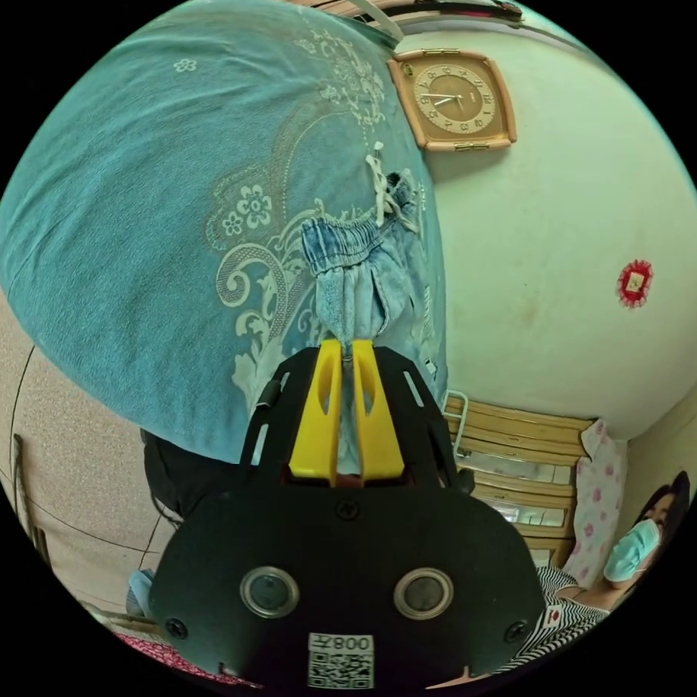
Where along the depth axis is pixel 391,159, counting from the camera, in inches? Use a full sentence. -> From where the picture was taken, pixel 391,159 is about 15.2 inches away.
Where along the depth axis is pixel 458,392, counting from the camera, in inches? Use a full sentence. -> From where the picture was taken, pixel 458,392 is about 75.8 inches away.
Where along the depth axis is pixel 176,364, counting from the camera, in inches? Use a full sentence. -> From where the picture was taken, pixel 176,364 is about 5.1 inches away.
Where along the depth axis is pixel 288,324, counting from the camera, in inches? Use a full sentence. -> From where the picture was taken, pixel 288,324 is about 9.1 inches away.
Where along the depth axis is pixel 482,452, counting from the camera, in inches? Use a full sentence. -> From where the picture was taken, pixel 482,452 is about 61.5 inches away.
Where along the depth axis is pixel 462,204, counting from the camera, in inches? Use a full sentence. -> From where the picture was taken, pixel 462,204 is about 28.9 inches away.
